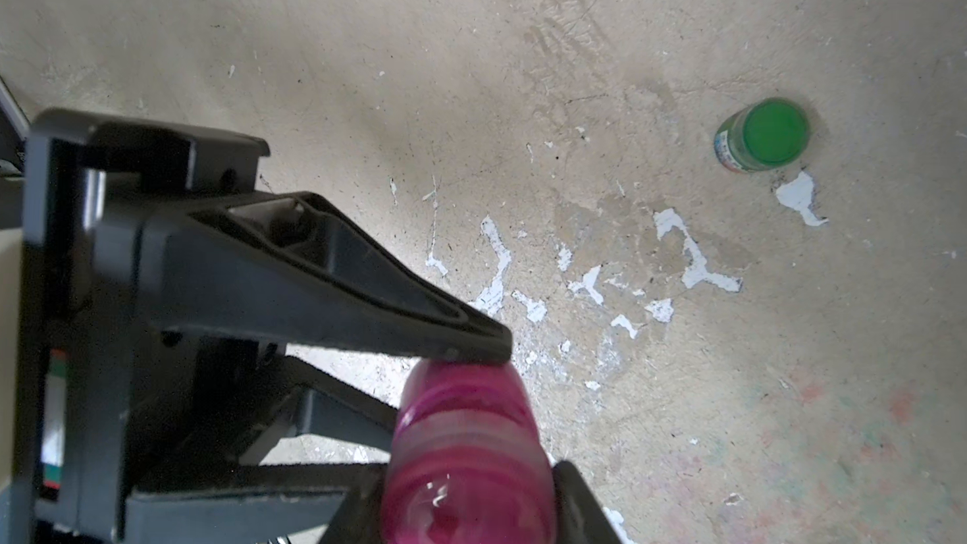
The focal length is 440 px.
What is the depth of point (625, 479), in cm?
27.0
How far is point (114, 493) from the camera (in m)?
0.09
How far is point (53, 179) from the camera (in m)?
0.09
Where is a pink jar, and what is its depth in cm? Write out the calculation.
Position in the image: (469, 490)
Opposite edges: (387, 471), (552, 478)
Size in the image = √((552 - 387)² + (478 - 471)²) = 165 px
Physical size ≈ 3.1 cm
Depth = focal length × physical size / size in the image = 440 × 3.1 / 165 = 8.3 cm
